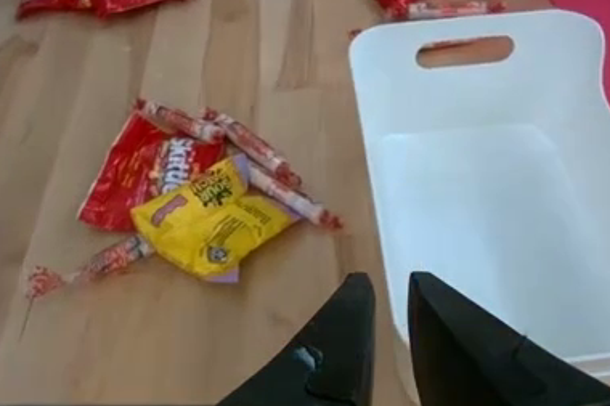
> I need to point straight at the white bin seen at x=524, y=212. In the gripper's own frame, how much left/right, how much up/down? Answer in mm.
Right 88 mm and down 49 mm.
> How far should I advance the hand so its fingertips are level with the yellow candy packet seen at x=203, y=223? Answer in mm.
~162 mm.
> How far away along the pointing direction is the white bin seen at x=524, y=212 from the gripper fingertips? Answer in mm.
~186 mm.
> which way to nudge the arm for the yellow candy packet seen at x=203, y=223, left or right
Left.
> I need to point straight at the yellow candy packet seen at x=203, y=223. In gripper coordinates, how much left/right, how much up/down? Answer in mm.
Left 90 mm and down 47 mm.
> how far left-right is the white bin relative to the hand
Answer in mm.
Right 88 mm.
